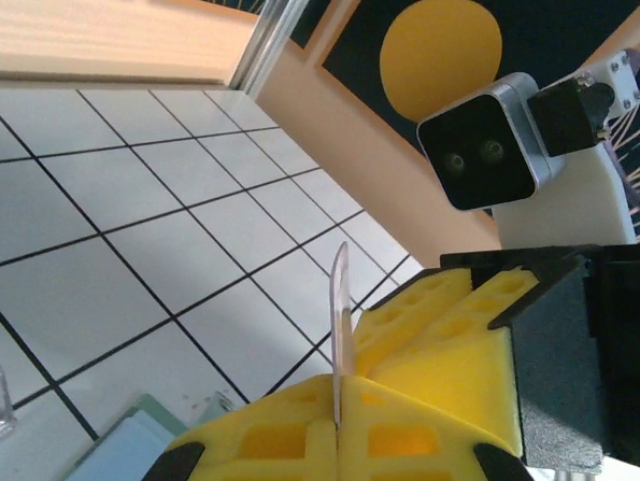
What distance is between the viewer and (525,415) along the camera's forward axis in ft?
0.34

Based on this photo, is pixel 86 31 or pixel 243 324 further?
pixel 86 31

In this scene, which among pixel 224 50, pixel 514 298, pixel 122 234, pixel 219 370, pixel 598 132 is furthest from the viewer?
pixel 224 50

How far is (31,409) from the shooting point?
258mm

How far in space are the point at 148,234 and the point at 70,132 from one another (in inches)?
5.69

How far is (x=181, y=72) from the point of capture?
65.3 cm

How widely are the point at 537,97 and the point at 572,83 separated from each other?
0.44 inches

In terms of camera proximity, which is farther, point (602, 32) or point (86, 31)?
point (602, 32)

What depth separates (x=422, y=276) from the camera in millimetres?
164

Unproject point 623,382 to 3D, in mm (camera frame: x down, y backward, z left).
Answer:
(44, -130, -94)

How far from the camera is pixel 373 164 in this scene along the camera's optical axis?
2.320 ft

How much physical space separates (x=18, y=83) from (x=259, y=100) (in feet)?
1.32

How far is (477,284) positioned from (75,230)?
1.105ft

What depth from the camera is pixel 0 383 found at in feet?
0.74

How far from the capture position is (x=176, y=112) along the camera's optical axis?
0.57 m

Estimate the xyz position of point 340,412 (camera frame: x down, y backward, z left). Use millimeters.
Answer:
(30, -73, -4)

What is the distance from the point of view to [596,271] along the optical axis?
132 mm
